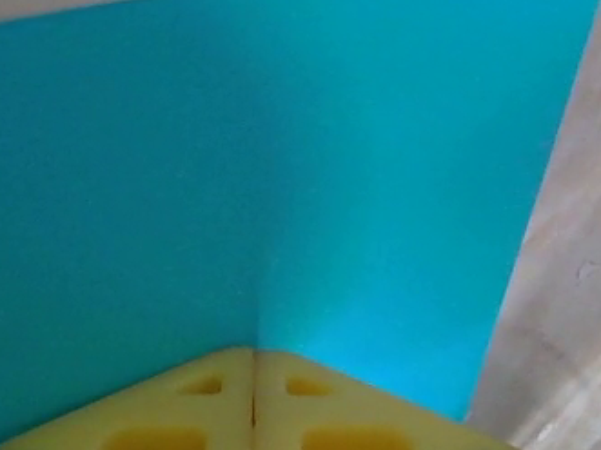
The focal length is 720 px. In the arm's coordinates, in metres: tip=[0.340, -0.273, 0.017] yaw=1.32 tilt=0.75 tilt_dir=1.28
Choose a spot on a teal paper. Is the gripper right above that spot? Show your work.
Teal paper: at (108, 193)
Where the gripper would land: (244, 378)
Offset right in the image: about -0.018 m
Offset up in the image: about 0.038 m
Image right, in the arm's axes = (cos(yaw), sin(yaw)) = (cos(1.32), sin(1.32)) = (0.248, 0.969)
Image up, in the arm's axes = (-sin(yaw), cos(yaw)) = (-0.969, 0.248)
Move = offset right * image right + offset up * image up = -0.018 * (0.248, 0.969) + 0.038 * (-0.969, 0.248) = (-0.041, -0.008) m
Goal = tip + move = (0.340, -0.273) + (-0.041, -0.008) = (0.299, -0.281) m
Length of the move = sqrt((-0.041)^2 + (-0.008)^2) = 0.042 m
Lined up (within 0.02 m)? 0.042 >= 0.02, so no
